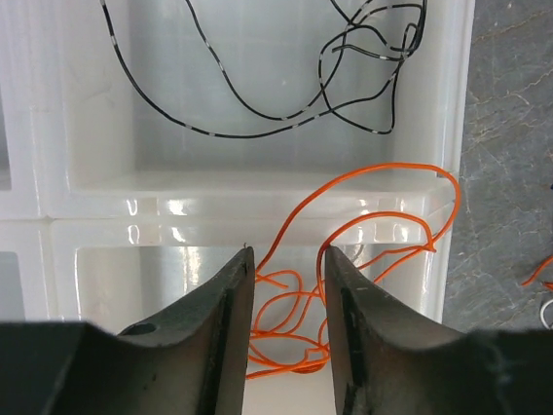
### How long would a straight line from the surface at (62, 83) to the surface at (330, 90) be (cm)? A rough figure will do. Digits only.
13

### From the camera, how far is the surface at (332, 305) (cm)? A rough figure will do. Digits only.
13

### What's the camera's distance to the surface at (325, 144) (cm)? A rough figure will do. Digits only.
21

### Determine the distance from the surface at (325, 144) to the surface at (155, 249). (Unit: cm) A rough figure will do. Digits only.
11

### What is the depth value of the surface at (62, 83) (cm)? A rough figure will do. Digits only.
13

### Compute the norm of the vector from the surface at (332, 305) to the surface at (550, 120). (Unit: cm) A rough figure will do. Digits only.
20

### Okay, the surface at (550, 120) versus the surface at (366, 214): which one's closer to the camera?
surface at (366, 214)

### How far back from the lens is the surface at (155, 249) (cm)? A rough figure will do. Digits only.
22

